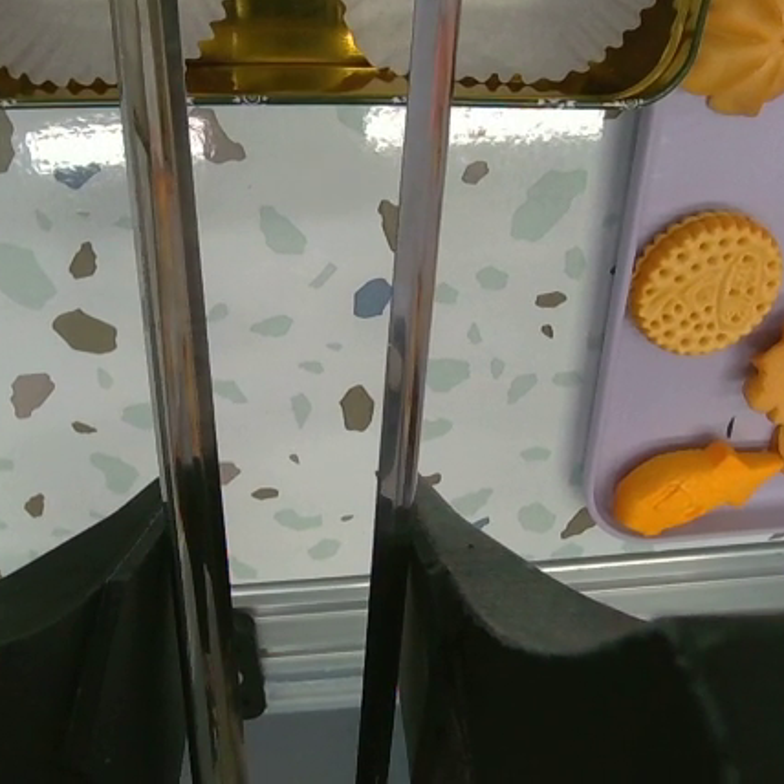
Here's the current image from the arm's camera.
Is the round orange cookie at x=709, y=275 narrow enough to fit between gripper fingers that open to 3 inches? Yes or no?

Yes

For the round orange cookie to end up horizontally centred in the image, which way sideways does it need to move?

Left

